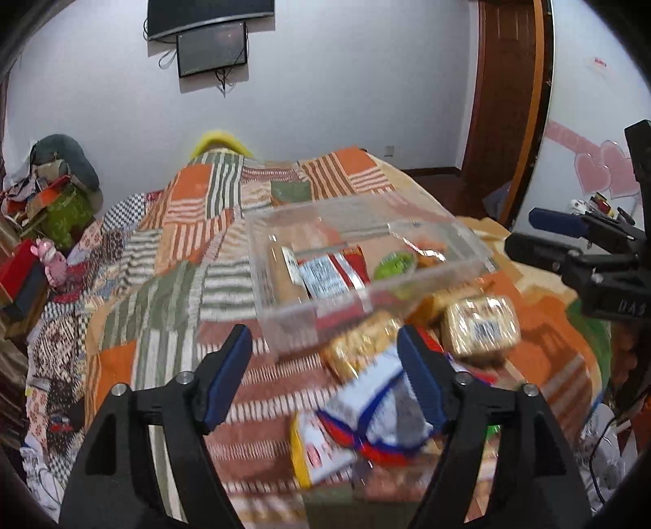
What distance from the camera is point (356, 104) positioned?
57.71 inches

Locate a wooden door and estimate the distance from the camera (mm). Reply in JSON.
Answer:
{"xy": [509, 102], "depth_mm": 1260}

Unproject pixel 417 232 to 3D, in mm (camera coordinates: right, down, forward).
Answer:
(112, -37, 291)

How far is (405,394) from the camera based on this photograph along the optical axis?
0.130 meters

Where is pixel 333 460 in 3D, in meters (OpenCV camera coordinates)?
(0.005, 0.137, 0.135)

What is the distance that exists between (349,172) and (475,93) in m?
1.951

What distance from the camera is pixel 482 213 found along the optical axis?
64.47 inches

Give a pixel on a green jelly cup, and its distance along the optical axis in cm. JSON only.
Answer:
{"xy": [395, 265], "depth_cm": 26.2}

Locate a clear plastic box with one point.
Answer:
(468, 269)

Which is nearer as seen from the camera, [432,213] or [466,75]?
[432,213]

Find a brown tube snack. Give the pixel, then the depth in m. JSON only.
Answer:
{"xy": [281, 277], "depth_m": 0.256}

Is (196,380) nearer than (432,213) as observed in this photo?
Yes

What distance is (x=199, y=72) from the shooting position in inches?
36.81

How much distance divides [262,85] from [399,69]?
0.991 meters

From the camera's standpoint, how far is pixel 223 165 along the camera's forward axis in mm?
723

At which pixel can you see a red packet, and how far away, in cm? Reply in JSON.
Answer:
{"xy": [330, 273], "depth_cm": 27.5}

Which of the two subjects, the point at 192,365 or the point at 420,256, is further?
the point at 420,256

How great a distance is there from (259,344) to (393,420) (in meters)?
0.163

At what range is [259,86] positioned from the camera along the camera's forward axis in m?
1.182

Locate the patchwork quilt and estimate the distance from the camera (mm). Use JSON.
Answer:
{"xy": [163, 261], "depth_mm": 470}

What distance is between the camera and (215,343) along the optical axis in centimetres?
24.2

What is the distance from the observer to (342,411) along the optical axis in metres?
0.150

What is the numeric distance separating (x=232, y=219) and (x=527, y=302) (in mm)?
588
